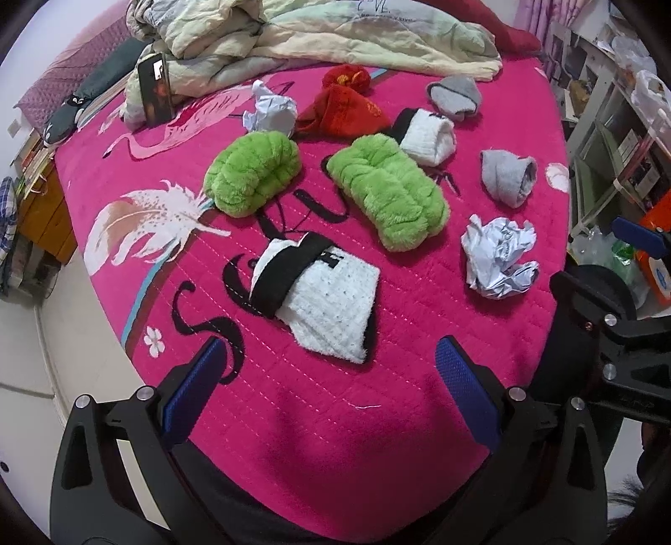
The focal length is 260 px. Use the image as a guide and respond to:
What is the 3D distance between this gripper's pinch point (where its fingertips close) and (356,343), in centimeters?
2.0

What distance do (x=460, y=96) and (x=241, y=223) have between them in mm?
292

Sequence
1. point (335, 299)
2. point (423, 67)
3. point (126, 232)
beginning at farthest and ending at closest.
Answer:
1. point (423, 67)
2. point (126, 232)
3. point (335, 299)

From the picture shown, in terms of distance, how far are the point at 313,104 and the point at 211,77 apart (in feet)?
1.074

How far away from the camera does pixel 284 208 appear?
0.742 ft

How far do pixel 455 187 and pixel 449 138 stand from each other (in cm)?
5.1

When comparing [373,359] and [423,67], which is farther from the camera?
[423,67]

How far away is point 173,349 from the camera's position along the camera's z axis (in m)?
0.200

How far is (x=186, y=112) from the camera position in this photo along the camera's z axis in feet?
1.237

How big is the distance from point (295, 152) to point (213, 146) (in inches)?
6.16

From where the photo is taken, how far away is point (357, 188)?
17.4cm

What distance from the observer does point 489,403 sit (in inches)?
2.43

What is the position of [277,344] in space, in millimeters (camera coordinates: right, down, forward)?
(-37, 57, 181)

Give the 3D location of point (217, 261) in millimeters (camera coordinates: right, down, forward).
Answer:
(-98, -4, 214)

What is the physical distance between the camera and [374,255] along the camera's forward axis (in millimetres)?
196

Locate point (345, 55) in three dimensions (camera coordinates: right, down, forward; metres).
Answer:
(0.030, -0.378, 0.347)

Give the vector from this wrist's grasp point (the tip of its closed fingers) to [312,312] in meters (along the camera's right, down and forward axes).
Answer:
(-0.009, -0.009, 0.013)

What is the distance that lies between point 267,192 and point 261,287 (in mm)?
110

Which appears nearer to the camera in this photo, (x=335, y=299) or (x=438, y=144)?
(x=335, y=299)

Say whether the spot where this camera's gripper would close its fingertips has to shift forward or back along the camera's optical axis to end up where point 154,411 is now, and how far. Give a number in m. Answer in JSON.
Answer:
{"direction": "back", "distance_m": 0.072}

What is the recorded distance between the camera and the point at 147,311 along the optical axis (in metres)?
0.218

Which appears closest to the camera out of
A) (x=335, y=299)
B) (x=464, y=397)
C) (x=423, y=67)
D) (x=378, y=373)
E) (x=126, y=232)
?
(x=464, y=397)

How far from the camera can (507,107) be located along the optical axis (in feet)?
0.905

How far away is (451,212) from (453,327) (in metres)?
0.098

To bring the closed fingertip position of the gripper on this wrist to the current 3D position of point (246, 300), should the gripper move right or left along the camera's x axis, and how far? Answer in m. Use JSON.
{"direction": "left", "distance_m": 0.065}

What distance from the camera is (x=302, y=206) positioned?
22.4 cm

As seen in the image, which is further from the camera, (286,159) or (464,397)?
(286,159)
